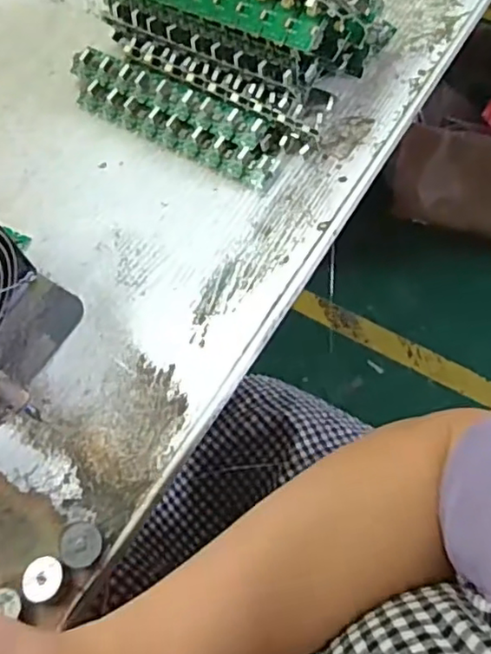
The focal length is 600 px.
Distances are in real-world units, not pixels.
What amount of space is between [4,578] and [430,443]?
10.25 inches

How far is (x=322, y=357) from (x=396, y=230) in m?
0.280

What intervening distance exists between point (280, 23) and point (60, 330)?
27.7 cm

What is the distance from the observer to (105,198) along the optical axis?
485 mm

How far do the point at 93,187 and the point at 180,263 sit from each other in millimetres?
109

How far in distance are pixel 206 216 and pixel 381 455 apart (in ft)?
0.758

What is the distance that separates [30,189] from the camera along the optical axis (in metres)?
0.493

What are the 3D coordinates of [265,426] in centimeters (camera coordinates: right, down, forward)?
(2.0, 9.9, 64.5)

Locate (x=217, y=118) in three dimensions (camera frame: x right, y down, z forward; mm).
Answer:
(-23, -171, 474)

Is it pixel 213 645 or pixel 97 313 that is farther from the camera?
pixel 97 313

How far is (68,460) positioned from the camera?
40.7 centimetres

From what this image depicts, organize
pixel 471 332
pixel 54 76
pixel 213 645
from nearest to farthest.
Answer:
pixel 213 645
pixel 54 76
pixel 471 332

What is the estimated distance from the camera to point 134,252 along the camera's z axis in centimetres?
46.2

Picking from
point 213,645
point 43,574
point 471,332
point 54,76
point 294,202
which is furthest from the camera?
point 471,332

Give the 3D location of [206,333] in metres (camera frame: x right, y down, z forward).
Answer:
(-0.028, 0.003, 0.430)

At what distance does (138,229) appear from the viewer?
0.469m

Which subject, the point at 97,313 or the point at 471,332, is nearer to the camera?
the point at 97,313

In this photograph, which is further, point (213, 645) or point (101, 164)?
point (101, 164)

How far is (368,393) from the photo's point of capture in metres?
1.121

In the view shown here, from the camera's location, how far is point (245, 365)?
42.3 cm

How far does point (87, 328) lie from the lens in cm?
44.0

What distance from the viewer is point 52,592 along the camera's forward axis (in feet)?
1.208
